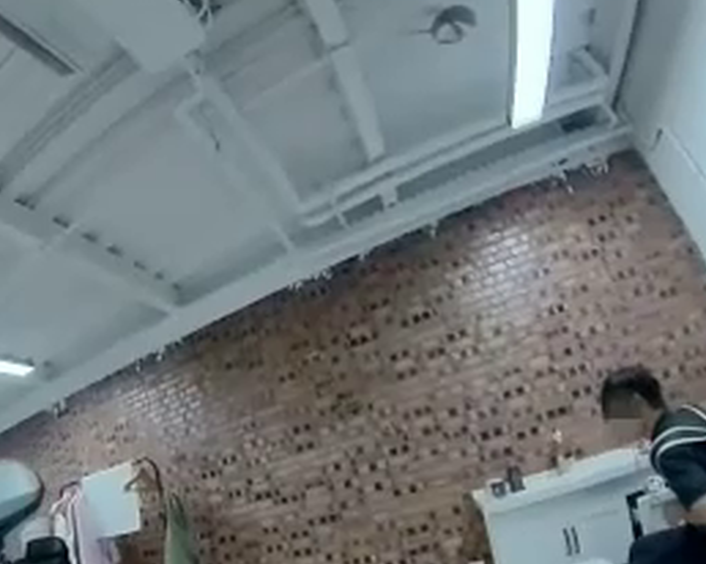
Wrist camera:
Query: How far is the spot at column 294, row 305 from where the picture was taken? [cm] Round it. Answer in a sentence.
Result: The range from the camera to the spot at column 294, row 305 is 285 cm.
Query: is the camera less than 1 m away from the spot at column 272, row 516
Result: Nope.
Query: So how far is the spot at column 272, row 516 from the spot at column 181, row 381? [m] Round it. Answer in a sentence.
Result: The spot at column 272, row 516 and the spot at column 181, row 381 sit about 1.21 m from each other.
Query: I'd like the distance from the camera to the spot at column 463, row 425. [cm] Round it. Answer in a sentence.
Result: Along the camera's viewing axis, the spot at column 463, row 425 is 234 cm out.
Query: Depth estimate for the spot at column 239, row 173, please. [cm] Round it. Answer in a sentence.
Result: From the viewpoint of this photo, the spot at column 239, row 173 is 202 cm away.
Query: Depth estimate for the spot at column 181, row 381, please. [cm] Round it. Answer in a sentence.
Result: Measured from the camera, the spot at column 181, row 381 is 282 cm away.
